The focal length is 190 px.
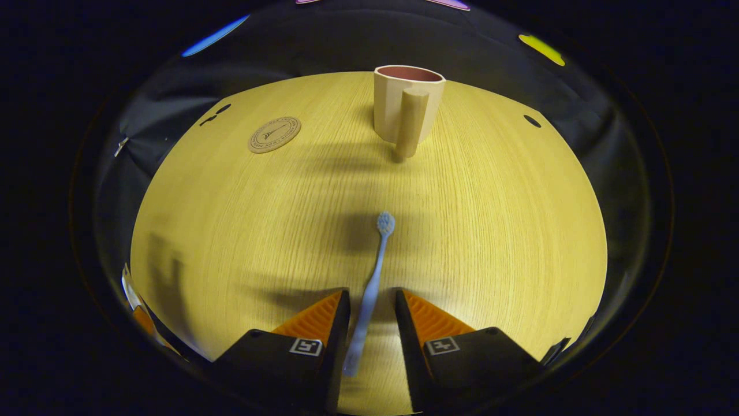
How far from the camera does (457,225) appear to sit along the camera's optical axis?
17.3 centimetres

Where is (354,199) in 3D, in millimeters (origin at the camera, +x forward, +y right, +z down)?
(187, -16, -16)

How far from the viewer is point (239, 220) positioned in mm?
178

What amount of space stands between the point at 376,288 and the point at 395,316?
3.6 cm

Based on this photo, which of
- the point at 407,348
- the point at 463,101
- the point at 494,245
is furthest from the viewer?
the point at 463,101

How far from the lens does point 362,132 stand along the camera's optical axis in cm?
23.2

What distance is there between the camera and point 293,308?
0.460 ft

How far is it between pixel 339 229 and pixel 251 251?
0.101 m

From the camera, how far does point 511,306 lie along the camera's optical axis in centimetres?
13.1

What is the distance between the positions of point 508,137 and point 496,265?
0.261 m

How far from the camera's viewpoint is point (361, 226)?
0.573 feet

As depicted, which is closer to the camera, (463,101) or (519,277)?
(519,277)

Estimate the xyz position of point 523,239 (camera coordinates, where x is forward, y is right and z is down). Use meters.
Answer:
(0.163, 0.181, 0.036)

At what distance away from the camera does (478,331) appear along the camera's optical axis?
0.211ft

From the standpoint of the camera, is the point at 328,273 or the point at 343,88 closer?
the point at 328,273

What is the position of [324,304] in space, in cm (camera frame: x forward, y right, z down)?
(11.6, -3.3, 7.5)

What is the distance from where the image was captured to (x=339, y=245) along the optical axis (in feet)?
0.547

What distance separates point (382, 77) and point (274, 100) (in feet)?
0.998

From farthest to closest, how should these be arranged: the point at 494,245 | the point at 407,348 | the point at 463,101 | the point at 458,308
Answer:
the point at 463,101 > the point at 494,245 > the point at 458,308 > the point at 407,348

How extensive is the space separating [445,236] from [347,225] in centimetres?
9.6

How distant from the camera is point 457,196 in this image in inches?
7.39

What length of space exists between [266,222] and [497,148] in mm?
336
